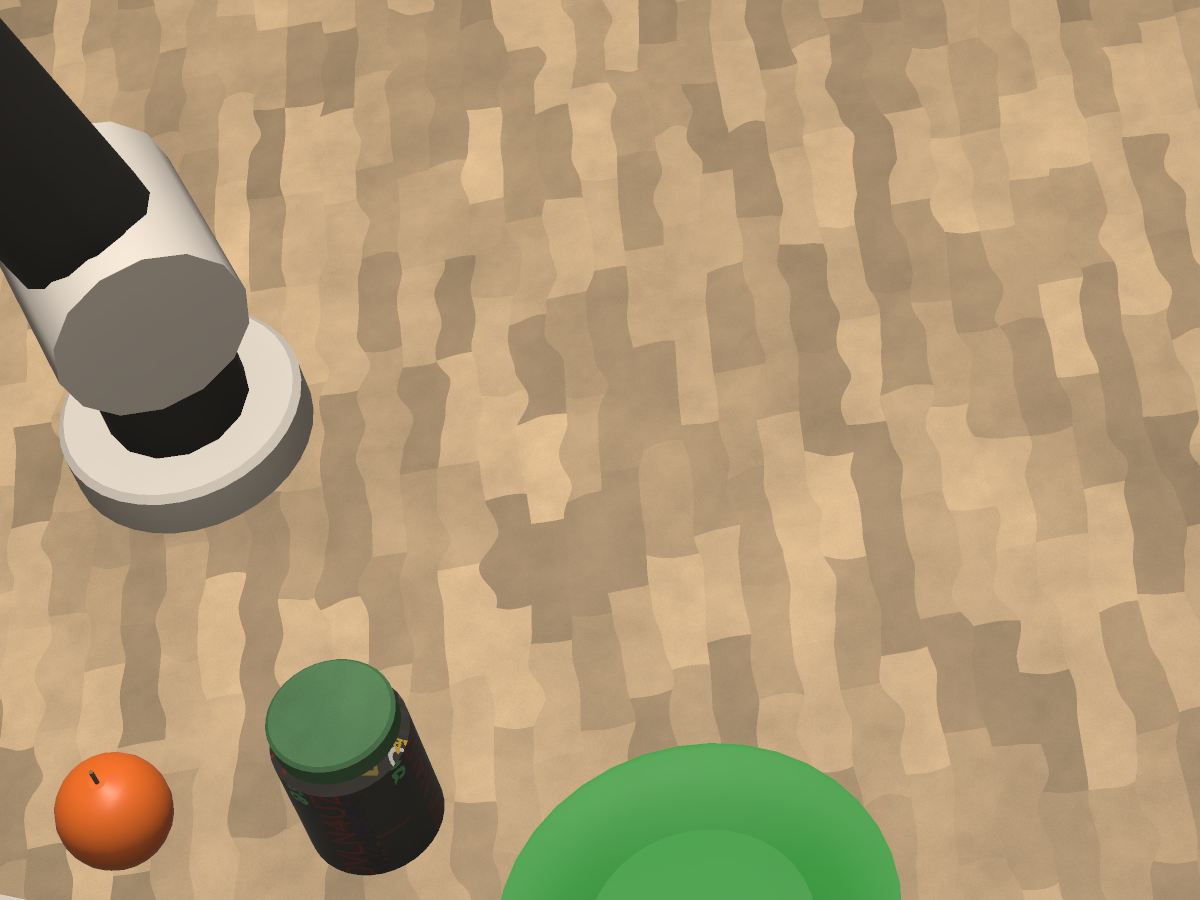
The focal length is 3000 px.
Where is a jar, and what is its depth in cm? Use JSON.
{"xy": [354, 767], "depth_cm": 145.9}
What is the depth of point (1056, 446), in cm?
162.3
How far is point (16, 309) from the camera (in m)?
1.835
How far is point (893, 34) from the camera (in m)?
1.841
